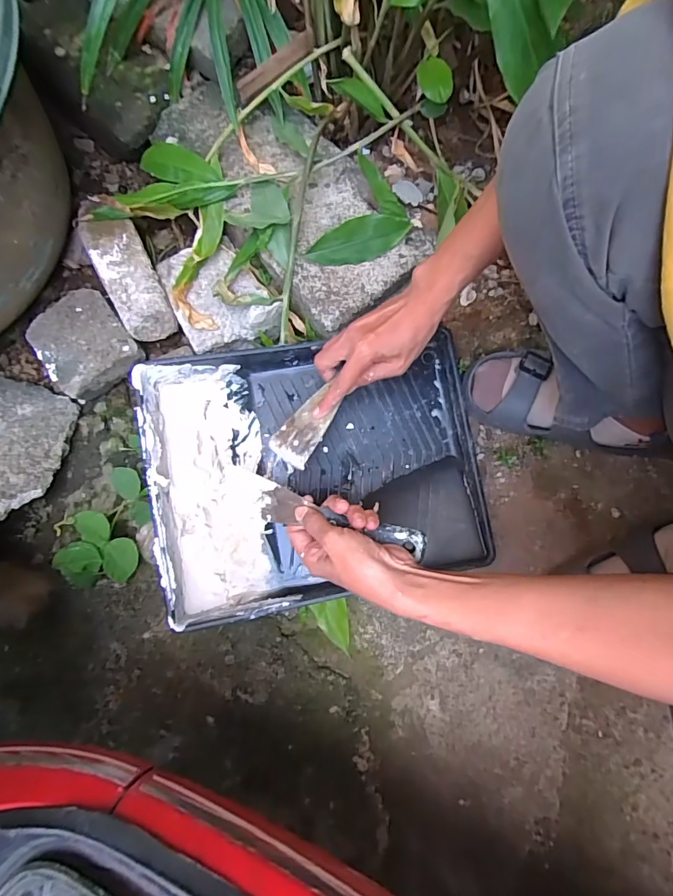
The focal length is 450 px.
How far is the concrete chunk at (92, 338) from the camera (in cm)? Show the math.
Edges: (51, 305), (111, 388)
Actual span ≈ 13.2 cm
Span in the image = √((111 - 51)² + (388 - 305)²) = 102 px
Depth = focal length · actual span / span in the image = 450 · 13.2 / 102 = 58.2 cm
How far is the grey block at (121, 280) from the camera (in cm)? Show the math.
Edges: (101, 221), (156, 341)
Actual span ≈ 16.7 cm
Span in the image = √((156 - 101)² + (341 - 221)²) = 132 px
Depth = focal length · actual span / span in the image = 450 · 16.7 / 132 = 56.9 cm
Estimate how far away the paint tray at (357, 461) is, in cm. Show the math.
Edges: (150, 506), (473, 442)
Actual span ≈ 36.7 cm
Span in the image = √((473 - 150)² + (506 - 442)²) = 329 px
Depth = focal length · actual span / span in the image = 450 · 36.7 / 329 = 50.2 cm
